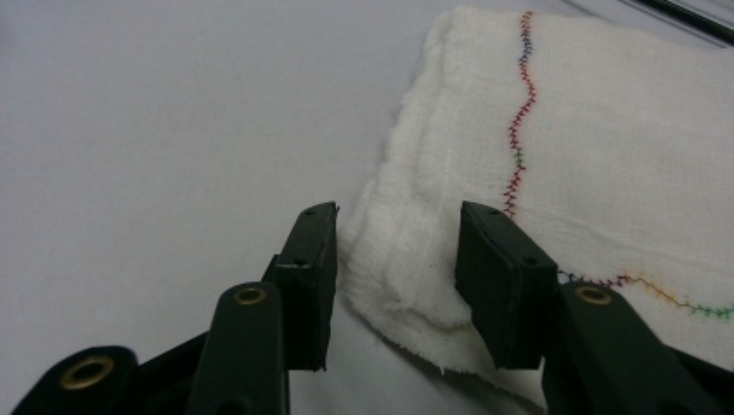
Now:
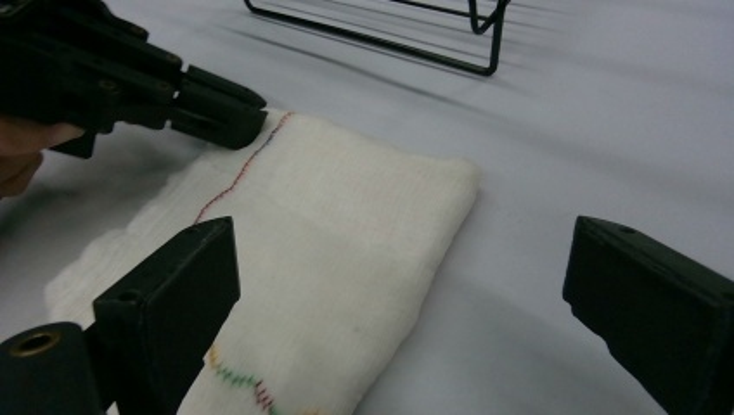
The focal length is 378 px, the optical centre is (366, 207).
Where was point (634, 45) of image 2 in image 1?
out of view
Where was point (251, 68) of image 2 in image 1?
out of view
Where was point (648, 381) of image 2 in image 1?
on the gripper
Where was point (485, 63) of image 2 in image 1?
out of view
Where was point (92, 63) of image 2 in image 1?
out of view
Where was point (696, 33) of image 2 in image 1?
out of view
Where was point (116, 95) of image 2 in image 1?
moved
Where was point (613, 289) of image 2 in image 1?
on the gripper
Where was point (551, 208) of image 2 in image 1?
out of view
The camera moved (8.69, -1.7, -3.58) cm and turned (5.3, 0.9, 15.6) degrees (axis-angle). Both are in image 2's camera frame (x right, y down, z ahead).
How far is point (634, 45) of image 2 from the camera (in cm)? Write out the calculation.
Same point in image 1: out of view, so can't triangulate
Depth ≈ 19.3 cm
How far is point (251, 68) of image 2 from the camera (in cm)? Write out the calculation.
Same point in image 1: out of view, so can't triangulate
Depth ≈ 24.4 cm
